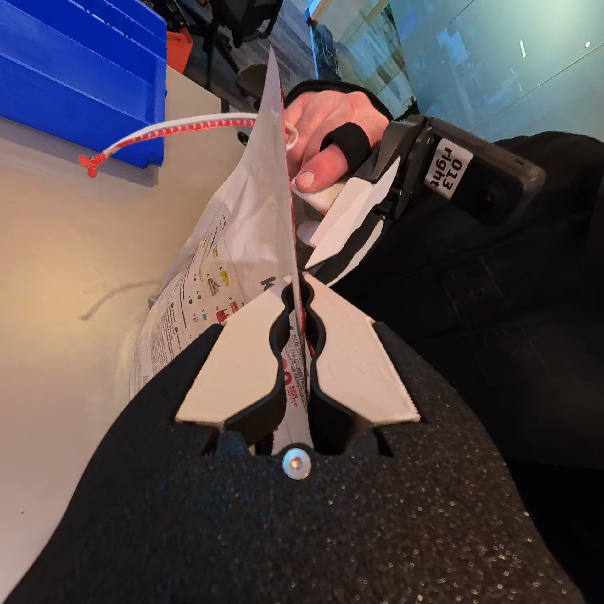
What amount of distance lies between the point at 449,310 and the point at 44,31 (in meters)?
0.680

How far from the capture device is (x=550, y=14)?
147.1cm

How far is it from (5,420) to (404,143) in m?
0.432

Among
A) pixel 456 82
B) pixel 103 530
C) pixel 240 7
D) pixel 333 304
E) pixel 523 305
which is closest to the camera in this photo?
pixel 103 530

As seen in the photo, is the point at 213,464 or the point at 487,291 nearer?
the point at 213,464

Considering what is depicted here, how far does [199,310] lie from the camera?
167 mm

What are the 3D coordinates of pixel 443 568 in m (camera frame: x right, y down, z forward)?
(0.022, 0.041, 0.039)

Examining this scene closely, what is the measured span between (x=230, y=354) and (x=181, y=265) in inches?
7.52

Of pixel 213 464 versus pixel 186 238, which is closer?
pixel 213 464

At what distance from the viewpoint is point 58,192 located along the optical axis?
32.9cm

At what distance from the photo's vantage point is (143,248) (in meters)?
0.379

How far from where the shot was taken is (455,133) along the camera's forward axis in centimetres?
19.5

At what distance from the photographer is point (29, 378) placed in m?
0.271

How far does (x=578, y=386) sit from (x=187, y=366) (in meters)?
0.324

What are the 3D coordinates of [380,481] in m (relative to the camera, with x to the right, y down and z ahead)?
(0.015, 0.034, 0.049)

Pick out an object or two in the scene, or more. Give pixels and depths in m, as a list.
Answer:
- red-and-grey printed plastic bag [248,228]: 0.145 m
- pale table [65,294]: 0.308 m

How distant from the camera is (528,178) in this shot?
166 millimetres

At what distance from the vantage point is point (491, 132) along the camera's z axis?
1.690 metres
